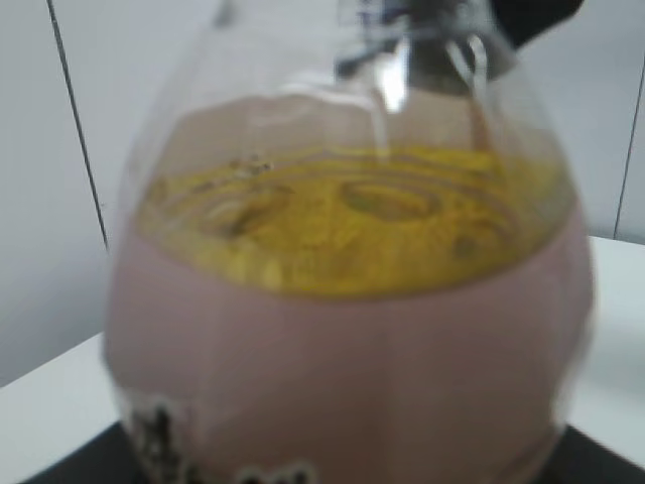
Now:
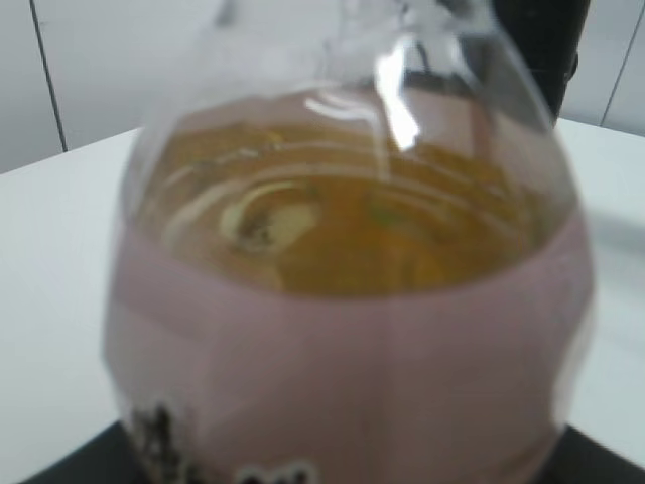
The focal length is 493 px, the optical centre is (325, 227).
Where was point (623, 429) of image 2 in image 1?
out of view
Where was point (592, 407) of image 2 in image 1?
out of view
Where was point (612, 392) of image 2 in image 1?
out of view
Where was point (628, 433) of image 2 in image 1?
out of view
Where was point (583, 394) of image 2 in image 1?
out of view
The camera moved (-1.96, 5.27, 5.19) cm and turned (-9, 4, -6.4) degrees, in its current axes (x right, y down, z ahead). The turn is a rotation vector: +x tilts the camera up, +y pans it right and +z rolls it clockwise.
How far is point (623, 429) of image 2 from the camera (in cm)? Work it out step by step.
In image 1: out of view, so can't triangulate
Depth ≈ 18.9 cm
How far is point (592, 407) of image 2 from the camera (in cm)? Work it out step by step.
In image 1: out of view, so can't triangulate
Depth ≈ 19.7 cm
